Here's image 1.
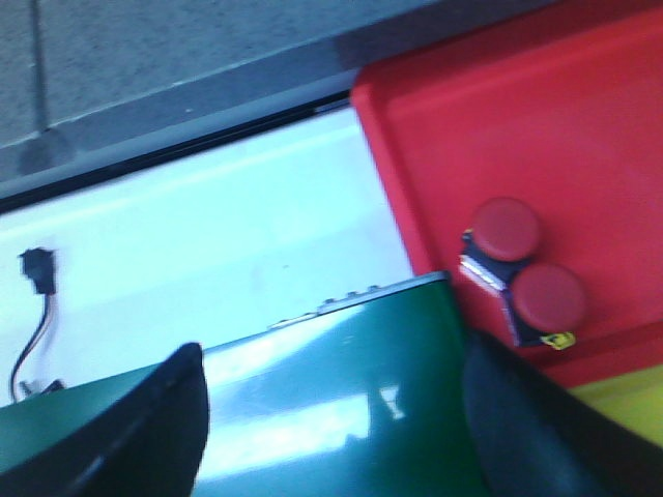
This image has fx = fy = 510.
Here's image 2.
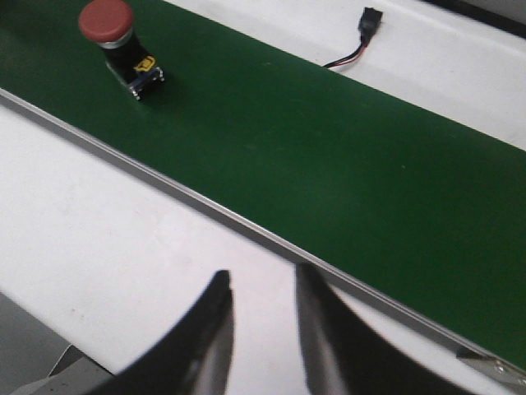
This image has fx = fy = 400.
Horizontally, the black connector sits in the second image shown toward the right.
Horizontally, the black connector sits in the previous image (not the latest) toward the left.
